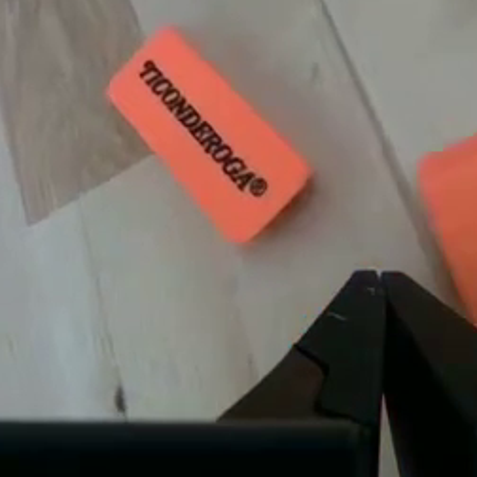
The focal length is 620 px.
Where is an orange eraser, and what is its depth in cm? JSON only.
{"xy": [235, 163], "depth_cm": 12.2}
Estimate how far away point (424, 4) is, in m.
0.13
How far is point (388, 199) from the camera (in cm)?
12.2
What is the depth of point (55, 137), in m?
0.15
